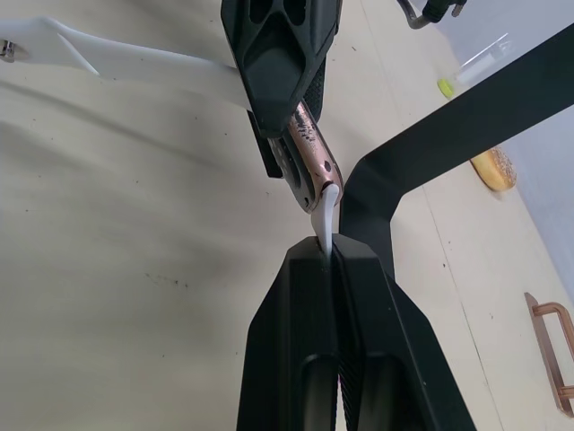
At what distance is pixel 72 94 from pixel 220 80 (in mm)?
111

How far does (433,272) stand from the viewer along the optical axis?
309 mm

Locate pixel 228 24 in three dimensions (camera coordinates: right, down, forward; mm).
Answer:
(-13, -42, 79)

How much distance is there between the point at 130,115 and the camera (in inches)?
7.07

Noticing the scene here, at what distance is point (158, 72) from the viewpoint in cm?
9.5

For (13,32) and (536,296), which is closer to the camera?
(13,32)

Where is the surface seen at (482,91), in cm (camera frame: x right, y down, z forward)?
(11.6, -7.3, 20.7)

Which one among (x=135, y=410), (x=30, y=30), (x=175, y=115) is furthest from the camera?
(x=175, y=115)

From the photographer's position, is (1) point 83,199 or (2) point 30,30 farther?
(1) point 83,199

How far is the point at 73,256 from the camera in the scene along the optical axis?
0.136 meters

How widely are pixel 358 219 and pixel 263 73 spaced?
19.3cm

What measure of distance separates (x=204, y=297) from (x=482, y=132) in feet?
0.642

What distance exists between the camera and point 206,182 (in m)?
0.191

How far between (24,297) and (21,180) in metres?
0.045

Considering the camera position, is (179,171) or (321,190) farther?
(179,171)

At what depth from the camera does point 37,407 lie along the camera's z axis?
11.3cm

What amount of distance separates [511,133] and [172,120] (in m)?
0.204

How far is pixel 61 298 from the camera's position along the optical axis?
0.128 m

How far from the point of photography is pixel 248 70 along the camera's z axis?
77mm

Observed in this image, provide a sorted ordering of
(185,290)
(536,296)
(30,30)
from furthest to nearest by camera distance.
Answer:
(536,296), (185,290), (30,30)

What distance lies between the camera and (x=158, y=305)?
14.8 cm

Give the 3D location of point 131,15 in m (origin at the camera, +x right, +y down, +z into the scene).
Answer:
(-0.092, -0.120, 0.211)

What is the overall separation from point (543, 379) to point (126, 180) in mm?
437
